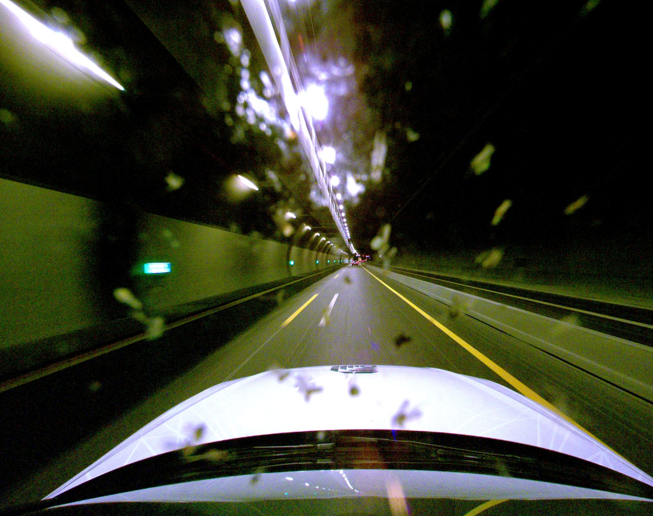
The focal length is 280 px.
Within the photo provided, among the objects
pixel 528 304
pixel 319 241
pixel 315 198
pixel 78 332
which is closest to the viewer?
pixel 78 332

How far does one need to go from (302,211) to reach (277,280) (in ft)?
19.5

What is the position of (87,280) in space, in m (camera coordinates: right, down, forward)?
(-5.69, 0.53, 7.29)

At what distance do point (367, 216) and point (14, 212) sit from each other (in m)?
39.0

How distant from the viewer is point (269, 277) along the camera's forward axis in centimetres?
2132

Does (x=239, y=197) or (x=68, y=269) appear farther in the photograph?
(x=239, y=197)

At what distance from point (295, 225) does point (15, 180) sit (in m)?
20.0

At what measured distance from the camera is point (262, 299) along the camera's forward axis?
472 inches

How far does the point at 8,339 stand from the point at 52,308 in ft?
3.06

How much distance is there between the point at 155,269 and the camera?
952 centimetres

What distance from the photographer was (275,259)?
23529mm

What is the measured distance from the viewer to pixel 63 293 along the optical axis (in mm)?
6688

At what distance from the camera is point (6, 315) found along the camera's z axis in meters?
5.62

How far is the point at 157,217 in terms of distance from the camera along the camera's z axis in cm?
938

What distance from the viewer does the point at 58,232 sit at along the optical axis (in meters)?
6.58

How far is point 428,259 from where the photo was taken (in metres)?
38.6

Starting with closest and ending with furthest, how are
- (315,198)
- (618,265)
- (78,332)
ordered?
(78,332), (618,265), (315,198)

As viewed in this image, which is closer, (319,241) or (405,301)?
(405,301)

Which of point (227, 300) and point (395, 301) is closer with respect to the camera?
point (395, 301)

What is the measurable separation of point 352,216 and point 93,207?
116 ft

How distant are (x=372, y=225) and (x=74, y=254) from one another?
48.4m

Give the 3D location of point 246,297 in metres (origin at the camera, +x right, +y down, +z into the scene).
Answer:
(-3.46, 1.70, 12.81)

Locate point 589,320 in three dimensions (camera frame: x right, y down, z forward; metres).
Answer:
(6.41, 1.49, 6.35)
